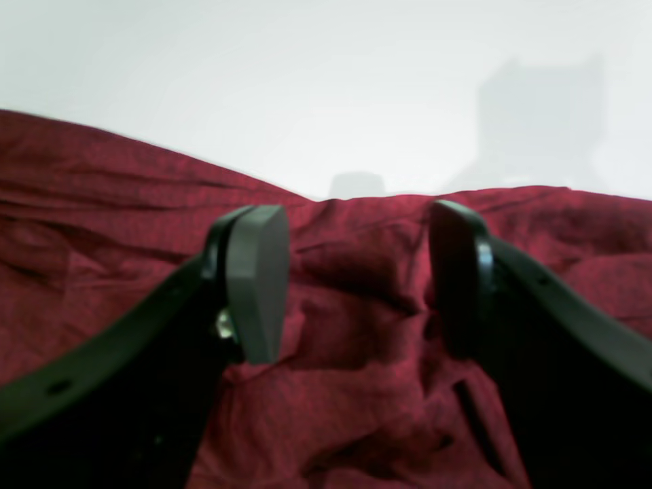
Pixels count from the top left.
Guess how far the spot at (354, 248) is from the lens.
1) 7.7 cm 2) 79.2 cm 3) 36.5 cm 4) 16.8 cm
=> 4
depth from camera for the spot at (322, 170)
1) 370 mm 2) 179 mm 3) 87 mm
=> 2
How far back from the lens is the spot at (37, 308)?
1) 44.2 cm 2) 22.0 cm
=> 2
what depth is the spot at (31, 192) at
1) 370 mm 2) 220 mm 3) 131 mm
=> 2
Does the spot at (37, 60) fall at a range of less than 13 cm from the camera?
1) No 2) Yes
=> 1
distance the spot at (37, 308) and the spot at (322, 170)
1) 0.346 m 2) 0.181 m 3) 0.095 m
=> 2
